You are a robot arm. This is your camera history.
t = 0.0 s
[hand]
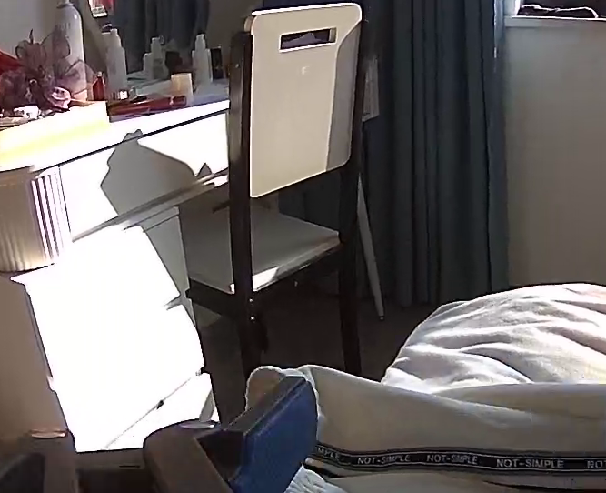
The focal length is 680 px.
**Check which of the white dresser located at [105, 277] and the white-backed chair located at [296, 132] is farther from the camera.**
the white-backed chair

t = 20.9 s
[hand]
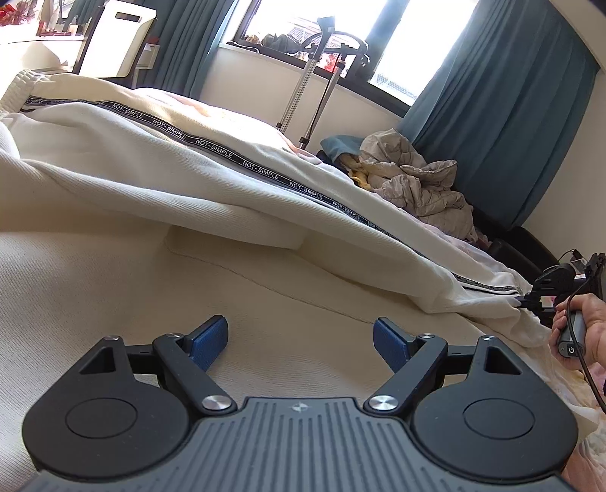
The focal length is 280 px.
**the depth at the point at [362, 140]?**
1411 mm

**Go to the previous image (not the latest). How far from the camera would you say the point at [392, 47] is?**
1768 mm

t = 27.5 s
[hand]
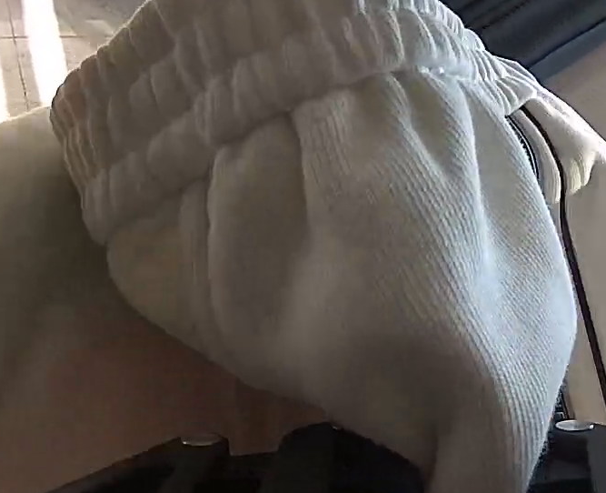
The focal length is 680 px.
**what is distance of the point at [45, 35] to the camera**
964 mm

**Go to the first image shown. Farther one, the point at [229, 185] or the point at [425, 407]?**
the point at [229, 185]

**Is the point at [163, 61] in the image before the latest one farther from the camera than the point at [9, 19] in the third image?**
yes

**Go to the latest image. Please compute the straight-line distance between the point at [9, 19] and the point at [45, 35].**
66 mm

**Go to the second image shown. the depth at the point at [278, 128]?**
1322 mm

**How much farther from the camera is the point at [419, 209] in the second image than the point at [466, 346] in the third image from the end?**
566 mm

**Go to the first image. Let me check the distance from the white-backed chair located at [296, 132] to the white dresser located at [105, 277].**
456 mm

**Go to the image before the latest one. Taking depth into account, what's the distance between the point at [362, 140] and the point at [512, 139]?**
1064 mm

